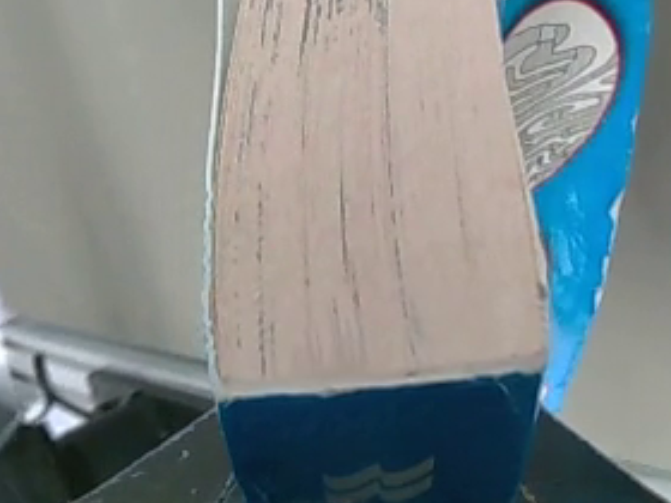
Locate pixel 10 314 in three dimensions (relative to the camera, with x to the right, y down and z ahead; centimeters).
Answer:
(-28.2, 5.5, 84.5)

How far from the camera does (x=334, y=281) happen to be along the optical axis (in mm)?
66

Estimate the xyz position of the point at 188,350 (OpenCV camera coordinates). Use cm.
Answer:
(-8.9, 6.0, 58.5)

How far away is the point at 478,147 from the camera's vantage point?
0.223 ft

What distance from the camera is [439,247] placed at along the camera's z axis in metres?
0.066

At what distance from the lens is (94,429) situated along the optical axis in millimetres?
604

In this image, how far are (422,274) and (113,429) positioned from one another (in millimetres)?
572

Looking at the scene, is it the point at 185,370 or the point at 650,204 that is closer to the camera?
the point at 650,204

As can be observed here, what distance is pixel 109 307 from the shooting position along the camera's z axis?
661 millimetres

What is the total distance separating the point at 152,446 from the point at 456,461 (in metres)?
0.565

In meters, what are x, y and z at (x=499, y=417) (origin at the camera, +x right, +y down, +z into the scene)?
(0.012, 0.012, 0.065)

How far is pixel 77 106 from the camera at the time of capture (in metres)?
0.583

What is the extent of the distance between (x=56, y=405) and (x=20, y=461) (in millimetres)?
263

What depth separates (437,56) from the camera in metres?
0.071

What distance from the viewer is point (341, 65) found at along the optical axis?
7.2 centimetres

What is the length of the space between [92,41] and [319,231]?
1.637ft

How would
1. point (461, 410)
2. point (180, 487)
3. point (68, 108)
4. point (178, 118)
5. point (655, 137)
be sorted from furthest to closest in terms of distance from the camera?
point (68, 108) → point (178, 118) → point (655, 137) → point (180, 487) → point (461, 410)

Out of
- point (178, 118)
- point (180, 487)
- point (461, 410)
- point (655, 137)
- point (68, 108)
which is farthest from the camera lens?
point (68, 108)

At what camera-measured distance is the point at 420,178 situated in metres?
0.068

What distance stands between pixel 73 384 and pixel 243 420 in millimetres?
725

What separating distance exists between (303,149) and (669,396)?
26.9 centimetres

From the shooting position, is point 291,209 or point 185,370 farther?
point 185,370
